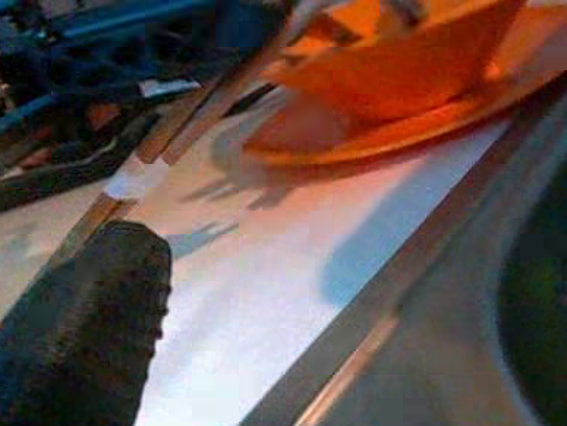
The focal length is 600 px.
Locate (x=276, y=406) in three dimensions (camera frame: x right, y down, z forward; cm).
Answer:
(-0.2, 5.8, 18.0)

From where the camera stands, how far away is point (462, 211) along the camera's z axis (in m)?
0.236

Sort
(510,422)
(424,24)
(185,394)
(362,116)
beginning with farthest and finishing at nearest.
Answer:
(362,116)
(424,24)
(185,394)
(510,422)

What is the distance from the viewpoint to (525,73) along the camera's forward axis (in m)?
0.313

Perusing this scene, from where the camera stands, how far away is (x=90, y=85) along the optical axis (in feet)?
0.619

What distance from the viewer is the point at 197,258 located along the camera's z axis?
0.304 m

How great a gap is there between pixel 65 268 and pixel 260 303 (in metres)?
0.161

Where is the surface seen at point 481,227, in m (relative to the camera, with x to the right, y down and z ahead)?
(0.076, 0.006, 0.222)

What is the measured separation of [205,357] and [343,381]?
0.064m

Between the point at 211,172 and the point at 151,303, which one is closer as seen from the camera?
the point at 151,303

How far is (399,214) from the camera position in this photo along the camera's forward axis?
25.8 cm

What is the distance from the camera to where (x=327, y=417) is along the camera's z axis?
0.550 feet

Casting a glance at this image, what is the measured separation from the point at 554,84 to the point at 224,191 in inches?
7.99

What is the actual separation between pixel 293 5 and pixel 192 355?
0.432 feet

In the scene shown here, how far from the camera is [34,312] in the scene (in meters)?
0.071

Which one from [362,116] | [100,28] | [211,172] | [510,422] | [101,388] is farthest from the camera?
[211,172]

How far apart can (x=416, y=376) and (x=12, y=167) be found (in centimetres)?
14.4

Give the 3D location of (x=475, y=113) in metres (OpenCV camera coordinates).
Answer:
(0.097, -0.050, 0.292)

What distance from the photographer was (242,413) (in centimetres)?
18.7

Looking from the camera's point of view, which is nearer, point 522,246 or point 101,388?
point 101,388

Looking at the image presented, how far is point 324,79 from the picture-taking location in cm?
30.8

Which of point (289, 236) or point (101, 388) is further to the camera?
point (289, 236)
